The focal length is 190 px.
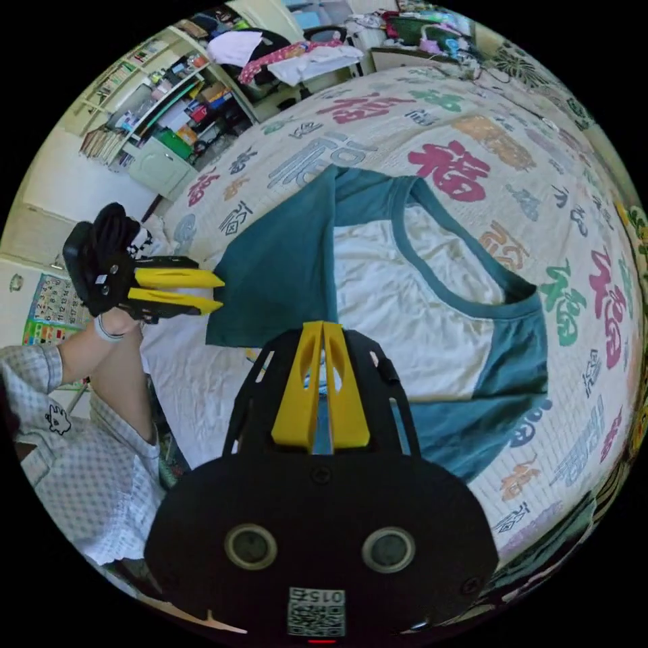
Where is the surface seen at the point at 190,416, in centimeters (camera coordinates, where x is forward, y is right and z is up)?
(32.8, -29.5, -19.1)

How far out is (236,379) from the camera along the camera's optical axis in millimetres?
292

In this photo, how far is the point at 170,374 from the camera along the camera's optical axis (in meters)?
0.360

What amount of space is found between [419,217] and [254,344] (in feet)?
1.041

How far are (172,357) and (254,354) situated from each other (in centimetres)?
26.2

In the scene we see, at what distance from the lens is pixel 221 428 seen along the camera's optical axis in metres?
0.295

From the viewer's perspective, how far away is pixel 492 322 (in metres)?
0.187

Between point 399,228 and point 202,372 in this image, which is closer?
point 399,228

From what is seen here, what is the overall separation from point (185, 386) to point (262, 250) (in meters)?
0.328

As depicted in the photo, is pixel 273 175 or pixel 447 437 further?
pixel 273 175

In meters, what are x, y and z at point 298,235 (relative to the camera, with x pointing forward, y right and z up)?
(0.280, -0.042, 0.149)

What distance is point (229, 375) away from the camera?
29.8cm

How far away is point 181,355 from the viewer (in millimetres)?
348

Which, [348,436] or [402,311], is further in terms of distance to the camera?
[402,311]

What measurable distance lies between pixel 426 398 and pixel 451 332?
8.8cm

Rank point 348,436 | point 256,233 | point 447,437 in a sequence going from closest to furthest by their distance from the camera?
point 348,436 < point 447,437 < point 256,233

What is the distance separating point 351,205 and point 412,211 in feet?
0.314

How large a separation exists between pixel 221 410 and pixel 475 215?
0.536m

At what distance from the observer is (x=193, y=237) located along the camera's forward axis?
0.387 m

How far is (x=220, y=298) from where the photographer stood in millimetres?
313

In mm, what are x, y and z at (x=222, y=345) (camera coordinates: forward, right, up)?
(307, -181, -28)

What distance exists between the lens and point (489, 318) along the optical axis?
0.188 m

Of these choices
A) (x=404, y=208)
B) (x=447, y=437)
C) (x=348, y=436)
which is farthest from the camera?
(x=404, y=208)
